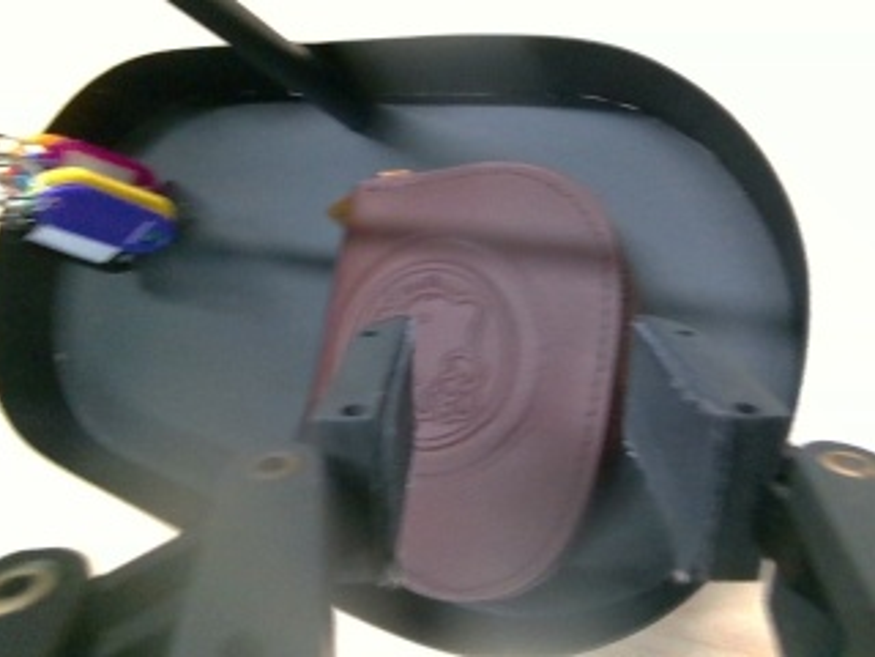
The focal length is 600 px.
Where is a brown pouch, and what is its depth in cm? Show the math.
Location: (479, 253)
Edges: (440, 596), (493, 162)
Span in the image = sqrt((493 - 440)**2 + (596 - 162)**2) = 437 px
Real span ~ 10.3 cm
Depth = focal length * real span / span in the image = 600 * 10.3 / 437 = 14.1 cm
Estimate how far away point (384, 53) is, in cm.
17.6
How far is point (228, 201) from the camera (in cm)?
22.9
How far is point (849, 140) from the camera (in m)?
0.144
